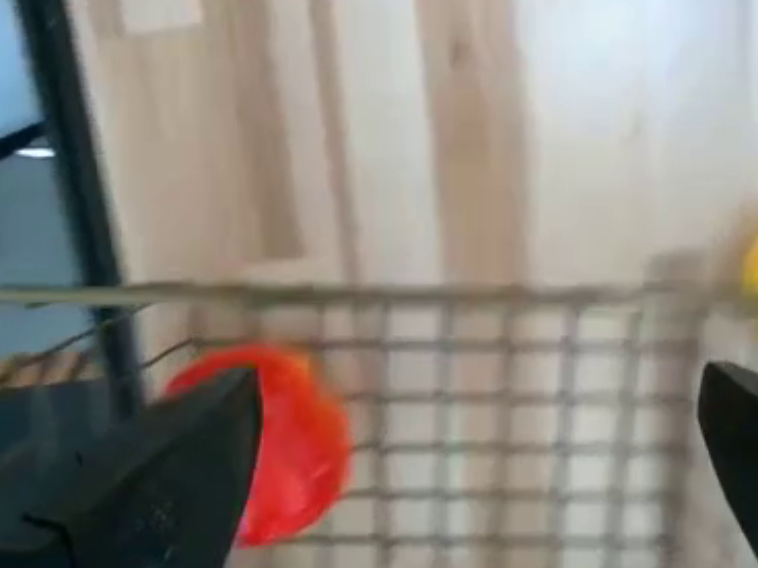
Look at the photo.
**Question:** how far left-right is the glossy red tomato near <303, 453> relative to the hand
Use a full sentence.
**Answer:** The sideways correction needed to align the end effector with the glossy red tomato near <303, 453> is 5.4 cm left.

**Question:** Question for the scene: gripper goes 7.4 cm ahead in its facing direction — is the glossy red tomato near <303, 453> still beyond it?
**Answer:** yes

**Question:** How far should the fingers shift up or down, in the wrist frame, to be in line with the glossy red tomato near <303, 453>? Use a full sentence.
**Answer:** The gripper's vertical error to the glossy red tomato near <303, 453>, expressed in its own frame, is 9.2 cm down.

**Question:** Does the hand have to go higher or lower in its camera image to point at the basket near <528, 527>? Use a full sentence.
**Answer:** In the wrist camera image, pointing straight at the basket near <528, 527> requires the gripper to move down.

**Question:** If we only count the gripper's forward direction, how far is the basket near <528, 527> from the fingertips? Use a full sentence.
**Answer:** The basket near <528, 527> lies ahead of the gripper tips, along the gripper axis, by 16.4 cm.

